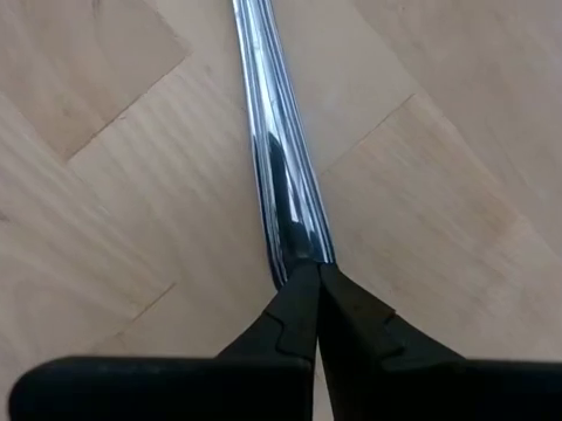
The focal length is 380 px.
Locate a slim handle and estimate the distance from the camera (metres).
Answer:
[269,129], 0.099 metres

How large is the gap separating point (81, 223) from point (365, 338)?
0.251 feet

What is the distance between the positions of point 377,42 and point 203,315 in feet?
0.286

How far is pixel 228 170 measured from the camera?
3.92 inches

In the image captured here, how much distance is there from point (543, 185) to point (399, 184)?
4.2 cm

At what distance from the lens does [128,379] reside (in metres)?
0.034

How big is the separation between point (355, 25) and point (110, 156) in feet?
0.241

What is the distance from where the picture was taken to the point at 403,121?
4.04 inches

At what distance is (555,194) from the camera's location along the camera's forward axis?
0.350ft

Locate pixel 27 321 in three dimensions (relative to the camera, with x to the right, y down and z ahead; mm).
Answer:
(-66, 29, 97)

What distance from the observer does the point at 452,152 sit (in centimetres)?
10.4

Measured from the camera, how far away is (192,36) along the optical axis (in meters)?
0.098

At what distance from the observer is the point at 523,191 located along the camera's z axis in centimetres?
10.6

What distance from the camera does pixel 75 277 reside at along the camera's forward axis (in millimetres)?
98

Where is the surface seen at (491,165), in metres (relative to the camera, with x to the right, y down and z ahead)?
(0.059, -0.013, 0.105)
